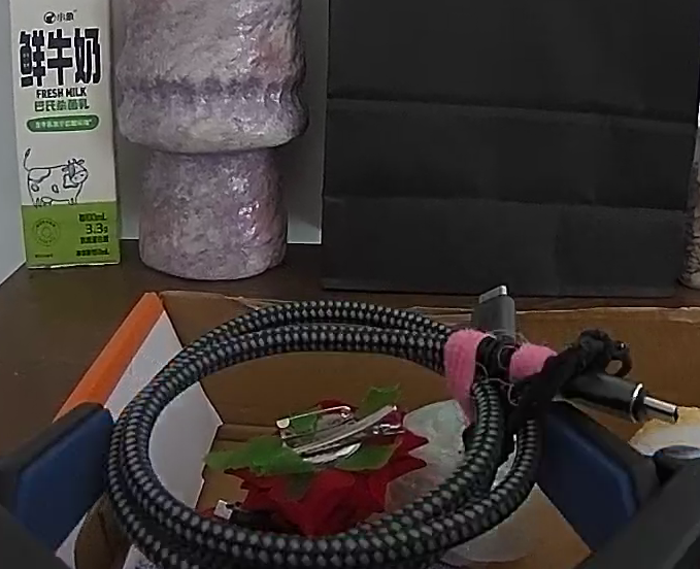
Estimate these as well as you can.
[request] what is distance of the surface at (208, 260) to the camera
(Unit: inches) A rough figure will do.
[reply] Approximately 21 inches.
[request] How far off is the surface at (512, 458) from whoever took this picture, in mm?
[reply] Maybe 141 millimeters.
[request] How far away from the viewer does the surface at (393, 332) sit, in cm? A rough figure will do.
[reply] It's 17 centimeters away.
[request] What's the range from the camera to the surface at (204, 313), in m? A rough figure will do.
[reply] The surface at (204, 313) sits about 0.32 meters away.
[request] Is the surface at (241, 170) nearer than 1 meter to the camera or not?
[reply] Yes.
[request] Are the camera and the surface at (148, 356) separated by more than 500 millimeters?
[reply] No.
